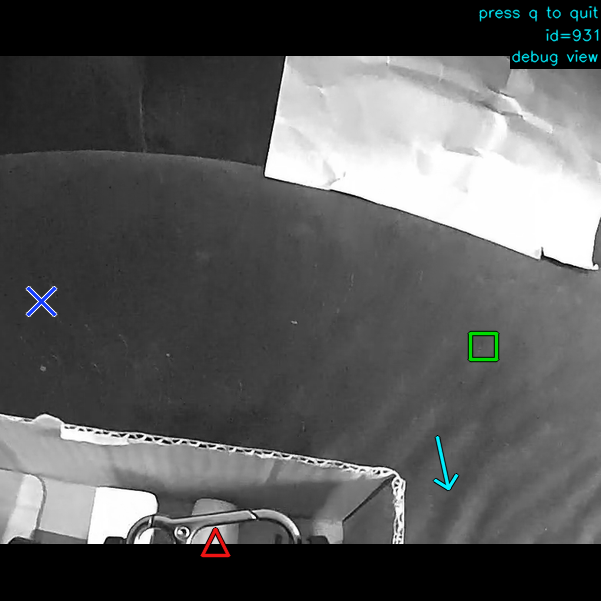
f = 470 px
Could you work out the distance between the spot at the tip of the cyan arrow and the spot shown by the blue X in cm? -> Approximately 26.8 cm
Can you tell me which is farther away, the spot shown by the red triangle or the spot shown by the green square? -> The spot shown by the green square
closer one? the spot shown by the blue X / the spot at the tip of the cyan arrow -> The spot at the tip of the cyan arrow
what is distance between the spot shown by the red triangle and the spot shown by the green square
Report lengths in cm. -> Approximately 21.3 cm
